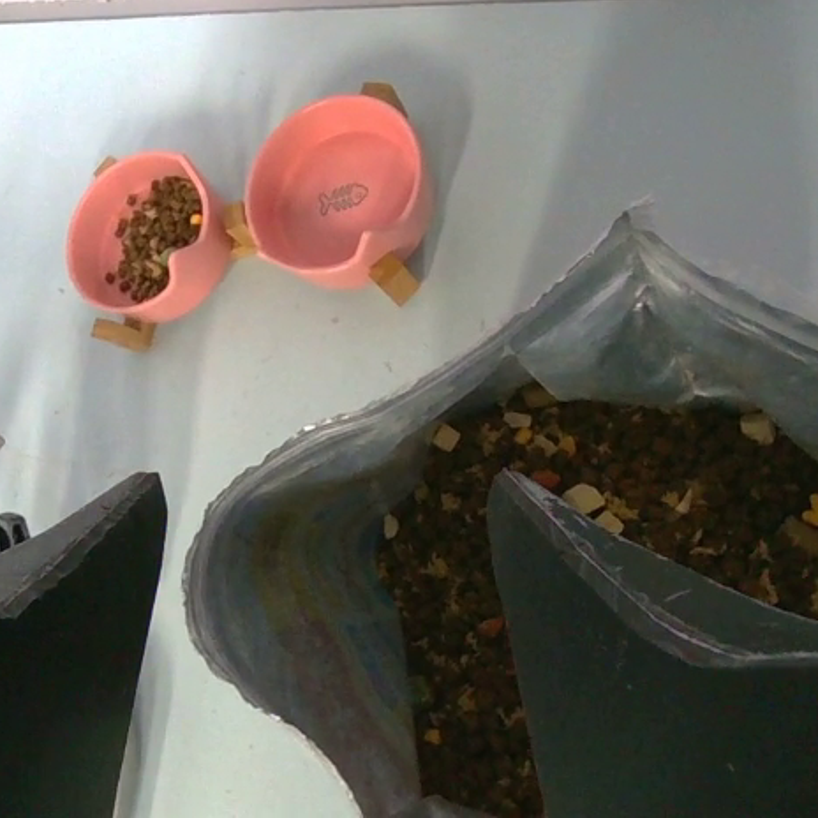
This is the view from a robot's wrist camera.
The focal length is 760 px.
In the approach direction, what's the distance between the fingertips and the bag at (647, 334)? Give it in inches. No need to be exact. 3 in
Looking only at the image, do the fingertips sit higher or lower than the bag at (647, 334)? lower
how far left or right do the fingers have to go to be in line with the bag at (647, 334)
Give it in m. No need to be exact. 0.10 m to the right
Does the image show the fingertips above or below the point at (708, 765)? above
